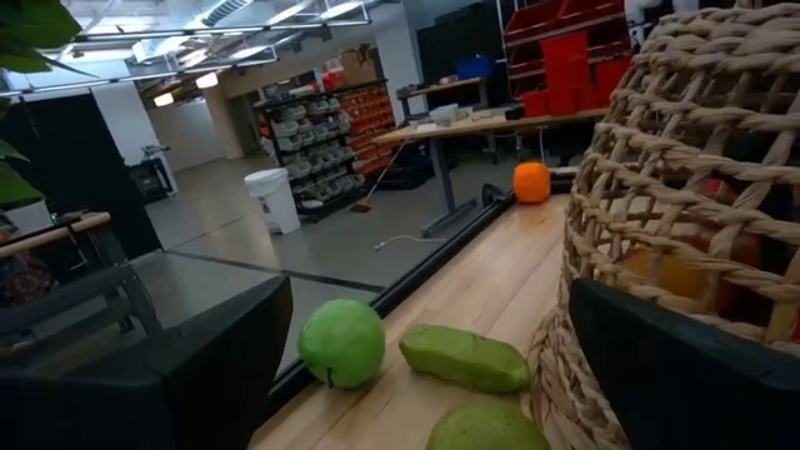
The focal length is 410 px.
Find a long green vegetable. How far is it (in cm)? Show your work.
Location: (465, 358)
Opposite edges: (401, 340), (529, 377)
Span in pixels = sqrt((529 - 401)^2 + (377 - 340)^2) = 133 px
Real span: about 11.6 cm
Distance from the camera = focal length * real span / span in pixels = 410 * 11.6 / 133 = 35.8 cm
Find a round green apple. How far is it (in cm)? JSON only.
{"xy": [343, 343], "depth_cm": 35.4}
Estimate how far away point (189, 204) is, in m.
5.254
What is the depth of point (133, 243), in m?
3.762
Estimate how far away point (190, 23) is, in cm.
500.2
